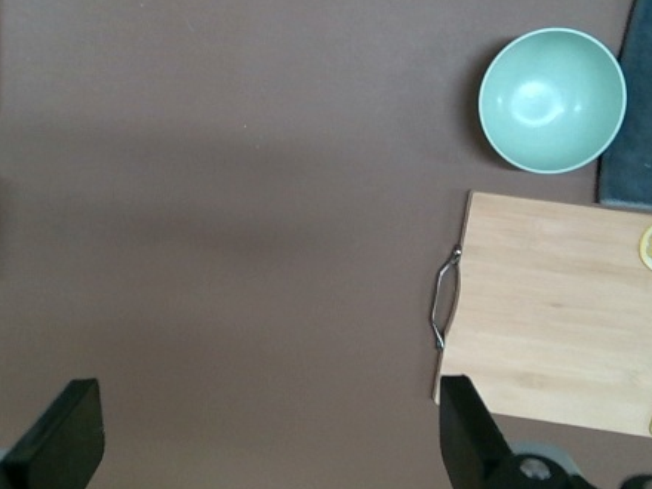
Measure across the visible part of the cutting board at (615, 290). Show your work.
Physical size ≈ 23.5 cm
Edges: (595, 427), (628, 212)
Apparent size = √((628 - 595)² + (427 - 212)²) = 218 px
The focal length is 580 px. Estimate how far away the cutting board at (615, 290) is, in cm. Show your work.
Depth = focal length × physical size / apparent size = 580 × 23.5 / 218 = 62.5 cm
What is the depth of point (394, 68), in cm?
58.1
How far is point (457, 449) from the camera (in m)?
0.13
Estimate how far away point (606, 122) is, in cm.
53.3
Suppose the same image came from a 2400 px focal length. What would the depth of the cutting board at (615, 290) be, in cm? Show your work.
Depth = focal length × physical size / apparent size = 2400 × 23.5 / 218 = 258.7 cm
